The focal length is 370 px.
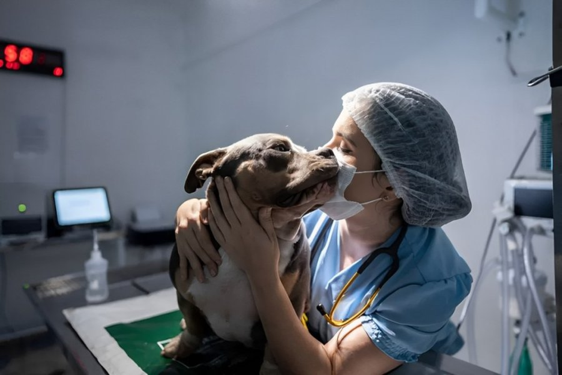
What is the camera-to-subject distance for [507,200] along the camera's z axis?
117cm

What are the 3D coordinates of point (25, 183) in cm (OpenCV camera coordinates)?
(-146, -2, 213)

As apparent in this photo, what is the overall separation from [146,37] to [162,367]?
6.13 ft

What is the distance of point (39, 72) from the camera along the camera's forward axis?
2.11 metres

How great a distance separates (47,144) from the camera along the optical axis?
2172 mm

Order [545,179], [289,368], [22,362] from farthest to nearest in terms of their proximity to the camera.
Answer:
[22,362], [545,179], [289,368]

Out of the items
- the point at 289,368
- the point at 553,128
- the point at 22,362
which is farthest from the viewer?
the point at 22,362

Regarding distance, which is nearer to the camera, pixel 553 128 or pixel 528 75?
pixel 553 128

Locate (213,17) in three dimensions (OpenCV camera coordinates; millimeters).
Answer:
(-247, -620, 1356)

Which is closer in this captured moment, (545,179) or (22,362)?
(545,179)

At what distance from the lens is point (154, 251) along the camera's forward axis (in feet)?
7.26

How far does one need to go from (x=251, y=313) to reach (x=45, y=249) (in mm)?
1923

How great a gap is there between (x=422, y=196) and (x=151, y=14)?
1756 mm

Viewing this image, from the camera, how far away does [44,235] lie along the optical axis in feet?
6.85

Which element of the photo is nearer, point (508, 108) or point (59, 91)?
point (508, 108)

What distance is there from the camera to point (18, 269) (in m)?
2.14

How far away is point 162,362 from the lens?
829 mm

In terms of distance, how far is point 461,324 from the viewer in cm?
126

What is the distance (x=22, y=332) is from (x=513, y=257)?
2.43m

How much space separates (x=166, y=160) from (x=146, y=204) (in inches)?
15.0

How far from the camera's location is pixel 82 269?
90.8 inches

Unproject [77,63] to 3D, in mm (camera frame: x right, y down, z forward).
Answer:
(-1207, -733, 2197)

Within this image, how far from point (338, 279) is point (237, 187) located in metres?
0.36
